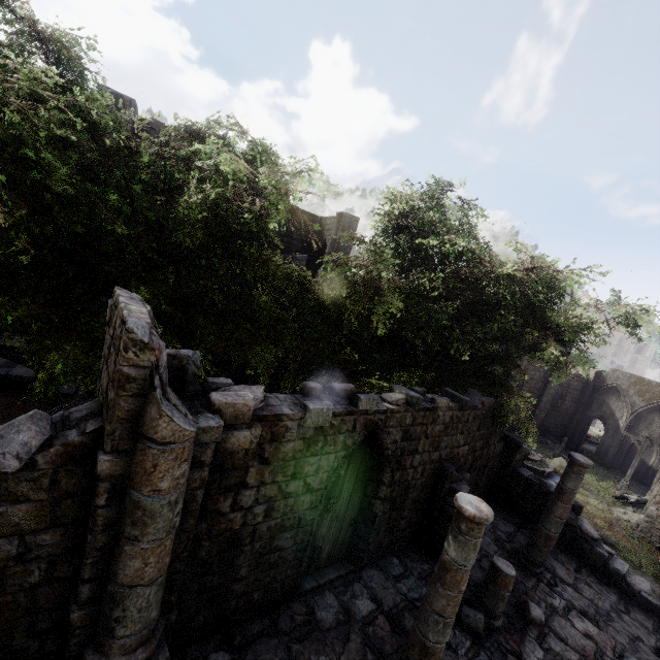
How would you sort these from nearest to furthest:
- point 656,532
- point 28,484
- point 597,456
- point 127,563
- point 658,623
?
point 28,484 → point 127,563 → point 658,623 → point 656,532 → point 597,456

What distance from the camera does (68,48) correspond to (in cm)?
767

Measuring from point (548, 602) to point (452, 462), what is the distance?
450 centimetres

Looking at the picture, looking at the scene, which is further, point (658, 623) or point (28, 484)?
point (658, 623)

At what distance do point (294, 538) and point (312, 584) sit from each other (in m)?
1.92

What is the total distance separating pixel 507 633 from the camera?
318 inches

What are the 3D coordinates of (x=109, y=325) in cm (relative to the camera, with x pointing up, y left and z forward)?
(6, 279, 418)

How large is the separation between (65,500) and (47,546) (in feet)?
2.02

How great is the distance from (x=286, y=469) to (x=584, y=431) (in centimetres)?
4261

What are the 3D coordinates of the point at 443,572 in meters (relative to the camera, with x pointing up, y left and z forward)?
(-4.09, -1.92, 5.56)

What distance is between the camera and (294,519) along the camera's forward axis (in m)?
6.51

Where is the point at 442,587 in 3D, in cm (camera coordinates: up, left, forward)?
(-433, -190, 555)

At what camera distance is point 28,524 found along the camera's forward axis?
12.0 feet

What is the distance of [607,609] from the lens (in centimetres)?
986

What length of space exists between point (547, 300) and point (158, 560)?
34.9 feet

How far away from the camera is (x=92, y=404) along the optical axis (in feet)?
13.7

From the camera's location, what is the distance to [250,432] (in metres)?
5.14

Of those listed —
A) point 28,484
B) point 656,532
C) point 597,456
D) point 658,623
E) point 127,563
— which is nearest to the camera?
point 28,484

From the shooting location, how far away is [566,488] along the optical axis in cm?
1005

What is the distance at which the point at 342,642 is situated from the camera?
666 cm

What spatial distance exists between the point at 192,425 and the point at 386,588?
24.3 ft

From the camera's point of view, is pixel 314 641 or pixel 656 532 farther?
pixel 656 532

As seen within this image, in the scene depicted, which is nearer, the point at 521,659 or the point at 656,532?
the point at 521,659
